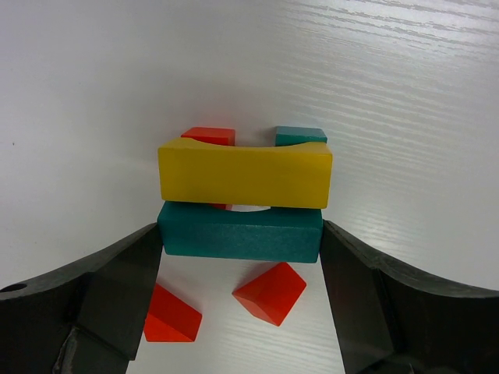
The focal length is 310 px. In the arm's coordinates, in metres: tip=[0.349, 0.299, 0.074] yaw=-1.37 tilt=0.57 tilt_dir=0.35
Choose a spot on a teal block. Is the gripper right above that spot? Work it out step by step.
Teal block: pixel (274, 234)
Spot straight below the gripper: (240, 229)
Gap right in the image ≈ 0.017 m
Gap up in the image ≈ 0.002 m
Image right, in the arm's axes = (cos(yaw), sin(yaw)) = (cos(-1.37), sin(-1.37)) = (0.199, -0.980)
Image up, in the arm's axes = (-sin(yaw), cos(yaw)) = (0.980, 0.199)
Move = gap right × image right + gap up × image up = 0.017 × (0.199, -0.980) + 0.002 × (0.980, 0.199) = (0.005, -0.016) m
Goal = tip + move = (0.349, 0.299) + (0.005, -0.016) = (0.354, 0.283) m
Length of the move = √(0.005² + (-0.016)²) = 0.017 m
Lined up (within 0.02 m)? 0.017 < 0.02, so yes
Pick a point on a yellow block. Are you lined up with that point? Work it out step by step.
Yellow block: pixel (199, 171)
Spot straight below the gripper: (240, 229)
Gap right in the image ≈ -0.016 m
Gap up in the image ≈ 0.030 m
Image right, in the arm's axes = (cos(yaw), sin(yaw)) = (cos(-1.37), sin(-1.37)) = (0.199, -0.980)
Image up, in the arm's axes = (-sin(yaw), cos(yaw)) = (0.980, 0.199)
Move = gap right × image right + gap up × image up = -0.016 × (0.199, -0.980) + 0.030 × (0.980, 0.199) = (0.026, 0.022) m
Goal = tip + move = (0.349, 0.299) + (0.026, 0.022) = (0.375, 0.321) m
Length of the move = √(0.026² + 0.022²) = 0.034 m
Lined up (within 0.02 m)? 0.034 ≥ 0.02, so no
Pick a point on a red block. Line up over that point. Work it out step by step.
Red block: pixel (269, 296)
Spot straight below the gripper: (240, 229)
Gap right in the image ≈ 0.013 m
Gap up in the image ≈ -0.062 m
Image right, in the arm's axes = (cos(yaw), sin(yaw)) = (cos(-1.37), sin(-1.37)) = (0.199, -0.980)
Image up, in the arm's axes = (-sin(yaw), cos(yaw)) = (0.980, 0.199)
Move = gap right × image right + gap up × image up = 0.013 × (0.199, -0.980) + (-0.062) × (0.980, 0.199) = (-0.058, -0.025) m
Goal = tip + move = (0.349, 0.299) + (-0.058, -0.025) = (0.291, 0.274) m
Length of the move = √((-0.058)² + (-0.025)²) = 0.063 m
Already lined up (within 0.02 m)? 0.063 ≥ 0.02, so no
